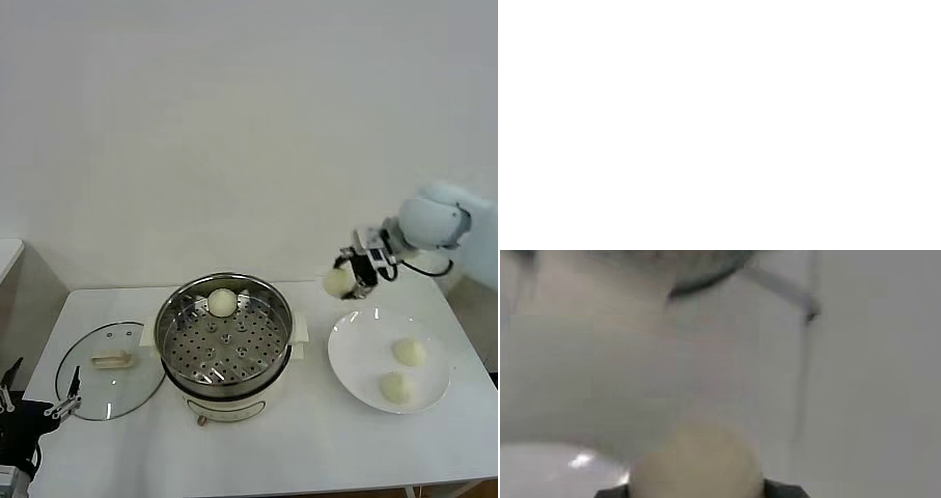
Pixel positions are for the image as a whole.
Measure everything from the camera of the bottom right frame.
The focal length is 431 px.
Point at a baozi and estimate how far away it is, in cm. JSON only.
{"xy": [696, 480], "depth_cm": 22.5}
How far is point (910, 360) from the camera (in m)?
0.656
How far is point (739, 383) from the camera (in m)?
0.543
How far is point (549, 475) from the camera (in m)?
0.419
